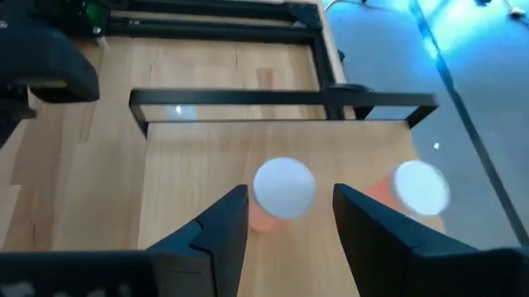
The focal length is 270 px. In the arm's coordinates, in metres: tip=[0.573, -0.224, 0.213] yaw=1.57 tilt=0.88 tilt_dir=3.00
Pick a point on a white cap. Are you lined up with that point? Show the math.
White cap: at (283, 181)
Where the gripper would land if lowered straight down: (296, 195)
Gap right in the picture ≈ -0.006 m
Gap up in the picture ≈ 0.005 m
Picture right, in the arm's axes = (cos(yaw), sin(yaw)) = (cos(1.57), sin(1.57)) = (0.001, 1.000)
Picture up, in the arm's axes = (-sin(yaw), cos(yaw)) = (-1.000, 0.001)
Move = gap right × picture right + gap up × picture up = -0.006 × (0.001, 1.000) + 0.005 × (-1.000, 0.001) = (-0.005, -0.006) m
Target = tip + move = (0.573, -0.224) + (-0.005, -0.006) = (0.568, -0.230) m
Distance to move = √((-0.005)² + (-0.006)²) = 0.008 m
Lined up (within 0.02 m)? 0.008 < 0.02, so yes
